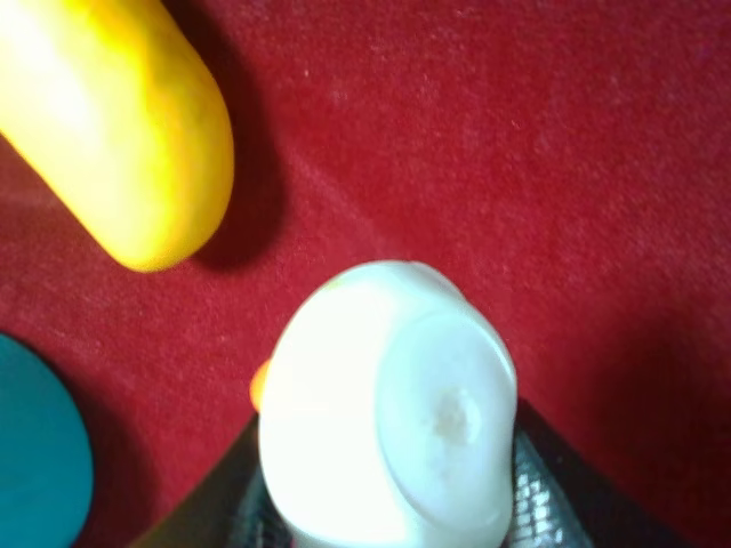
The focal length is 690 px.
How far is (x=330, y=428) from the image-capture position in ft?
0.281

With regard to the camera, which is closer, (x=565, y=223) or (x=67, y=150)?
(x=67, y=150)

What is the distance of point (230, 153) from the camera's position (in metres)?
0.214

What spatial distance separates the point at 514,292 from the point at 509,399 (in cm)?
12.5

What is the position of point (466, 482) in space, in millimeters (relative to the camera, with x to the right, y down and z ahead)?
(13, 27, 91)

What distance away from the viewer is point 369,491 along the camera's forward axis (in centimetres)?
8.3

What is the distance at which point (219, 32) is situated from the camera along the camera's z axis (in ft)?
0.749

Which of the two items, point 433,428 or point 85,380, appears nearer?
point 433,428

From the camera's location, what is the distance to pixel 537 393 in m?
0.224

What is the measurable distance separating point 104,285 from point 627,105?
187 mm

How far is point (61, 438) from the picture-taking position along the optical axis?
25.2 cm

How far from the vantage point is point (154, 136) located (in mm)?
193

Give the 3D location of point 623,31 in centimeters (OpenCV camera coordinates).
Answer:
(7.3, -7.0, 20.1)

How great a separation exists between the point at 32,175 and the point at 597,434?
0.705ft

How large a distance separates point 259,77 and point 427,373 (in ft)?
0.534

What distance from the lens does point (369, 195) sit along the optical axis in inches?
8.90

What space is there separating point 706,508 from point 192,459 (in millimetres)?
175

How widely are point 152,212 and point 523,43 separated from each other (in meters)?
0.119

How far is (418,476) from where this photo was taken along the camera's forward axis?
8.7cm

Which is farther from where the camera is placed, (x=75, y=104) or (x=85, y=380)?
(x=85, y=380)

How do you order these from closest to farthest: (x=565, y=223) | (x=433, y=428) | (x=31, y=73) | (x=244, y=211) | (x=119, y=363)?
(x=433, y=428) < (x=31, y=73) < (x=565, y=223) < (x=244, y=211) < (x=119, y=363)

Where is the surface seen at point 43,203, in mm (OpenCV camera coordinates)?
(-118, -26, 255)

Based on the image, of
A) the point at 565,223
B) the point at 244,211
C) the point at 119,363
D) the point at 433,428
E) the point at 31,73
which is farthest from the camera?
the point at 119,363
